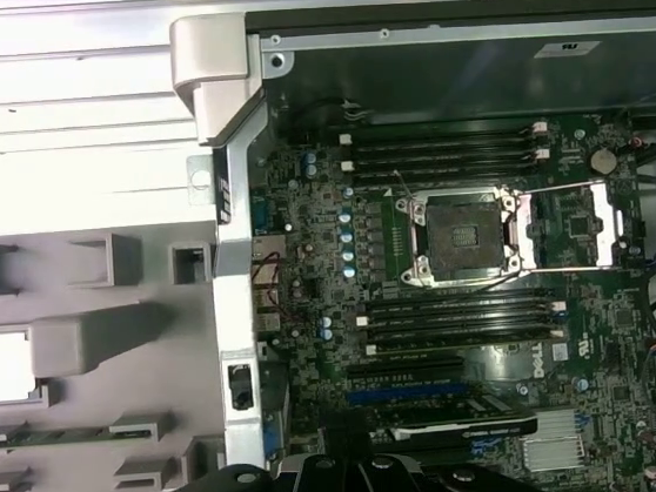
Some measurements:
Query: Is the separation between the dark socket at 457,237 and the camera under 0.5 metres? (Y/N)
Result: Y
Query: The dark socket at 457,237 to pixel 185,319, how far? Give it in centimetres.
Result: 22.2 centimetres
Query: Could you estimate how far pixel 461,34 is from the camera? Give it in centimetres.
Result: 21.6 centimetres
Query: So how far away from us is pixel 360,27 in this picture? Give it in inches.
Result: 8.4 inches
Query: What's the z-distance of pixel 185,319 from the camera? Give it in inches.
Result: 14.3 inches
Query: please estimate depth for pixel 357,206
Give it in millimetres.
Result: 360 millimetres
